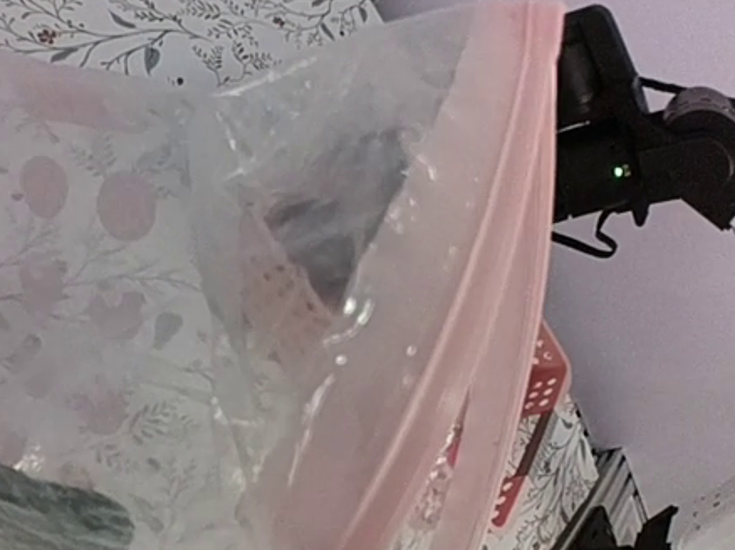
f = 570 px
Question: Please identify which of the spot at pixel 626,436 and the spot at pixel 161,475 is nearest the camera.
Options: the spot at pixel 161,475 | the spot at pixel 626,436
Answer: the spot at pixel 161,475

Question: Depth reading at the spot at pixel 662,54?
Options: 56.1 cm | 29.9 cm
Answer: 56.1 cm

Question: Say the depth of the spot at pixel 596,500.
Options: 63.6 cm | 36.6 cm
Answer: 63.6 cm

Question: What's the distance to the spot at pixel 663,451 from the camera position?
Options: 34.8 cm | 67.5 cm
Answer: 67.5 cm

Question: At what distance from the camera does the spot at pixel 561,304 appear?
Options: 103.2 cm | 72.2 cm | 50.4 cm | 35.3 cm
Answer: 72.2 cm

